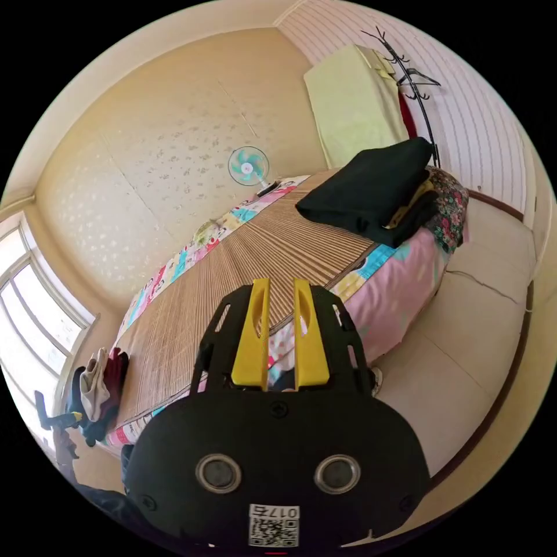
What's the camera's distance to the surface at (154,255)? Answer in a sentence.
The camera sees the surface at (154,255) at a depth of 5.3 ft.
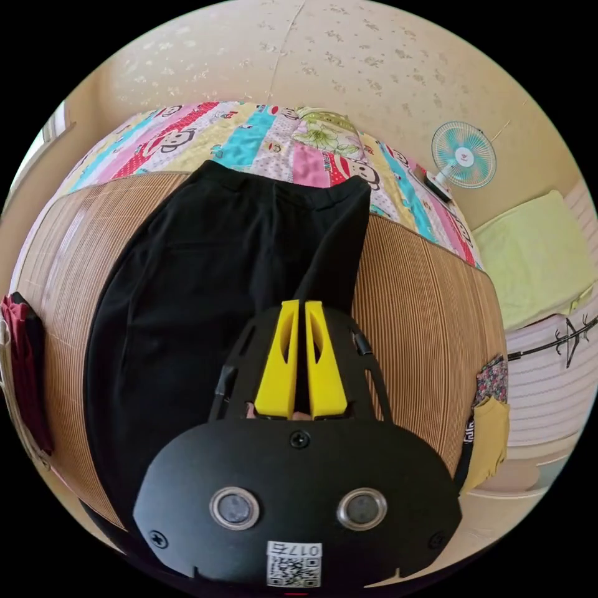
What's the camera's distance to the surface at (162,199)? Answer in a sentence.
The camera sees the surface at (162,199) at a depth of 0.8 ft.
